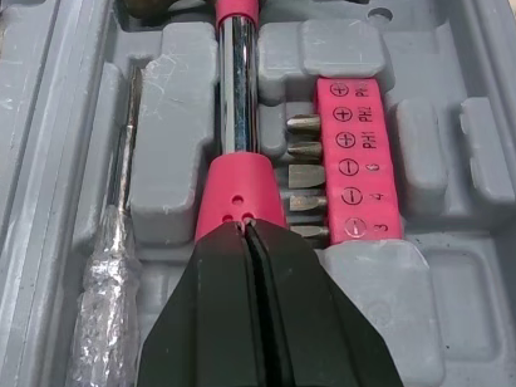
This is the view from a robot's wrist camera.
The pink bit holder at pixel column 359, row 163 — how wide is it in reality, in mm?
16mm
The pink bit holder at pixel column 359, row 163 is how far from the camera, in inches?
4.6in
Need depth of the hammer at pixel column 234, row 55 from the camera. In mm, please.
132mm
